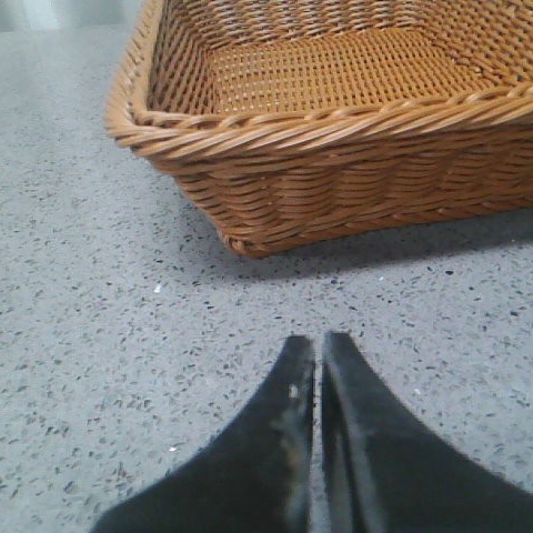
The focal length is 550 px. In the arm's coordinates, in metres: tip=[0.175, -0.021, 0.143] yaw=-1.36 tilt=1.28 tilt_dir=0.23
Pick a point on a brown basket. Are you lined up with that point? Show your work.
Brown basket: at (309, 121)
Going straight down, the gripper lands at: (313, 491)
Error right in the image ~ -0.001 m
Error up in the image ~ 0.084 m
Image right, in the arm's axes = (cos(yaw), sin(yaw)) = (cos(-1.36), sin(-1.36)) = (0.209, -0.978)
Image up, in the arm's axes = (-sin(yaw), cos(yaw)) = (0.978, 0.209)
Move = error right * image right + error up * image up = -0.001 * (0.209, -0.978) + 0.084 * (0.978, 0.209) = (0.082, 0.019) m
Goal = tip + move = (0.175, -0.021) + (0.082, 0.019) = (0.257, -0.002) m
Length of the move = sqrt(0.082**2 + 0.019**2) = 0.084 m
Lined up (within 0.02 m)? 0.084 >= 0.02, so no
